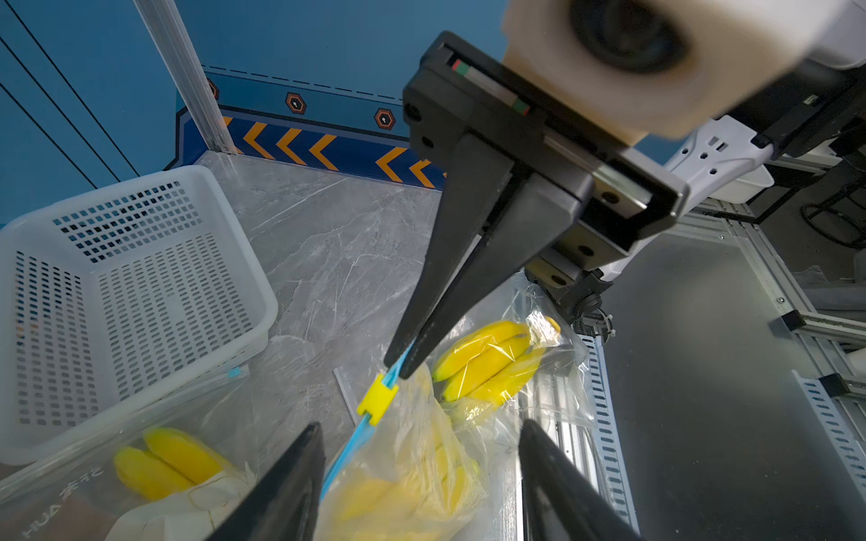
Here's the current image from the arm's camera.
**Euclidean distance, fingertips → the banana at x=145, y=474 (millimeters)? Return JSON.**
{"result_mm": 412}

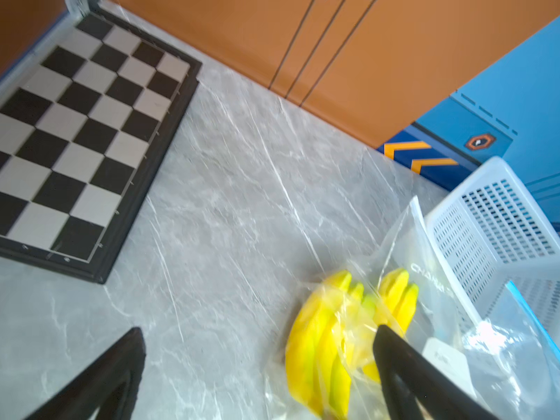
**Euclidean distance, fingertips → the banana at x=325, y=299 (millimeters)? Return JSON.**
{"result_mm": 228}

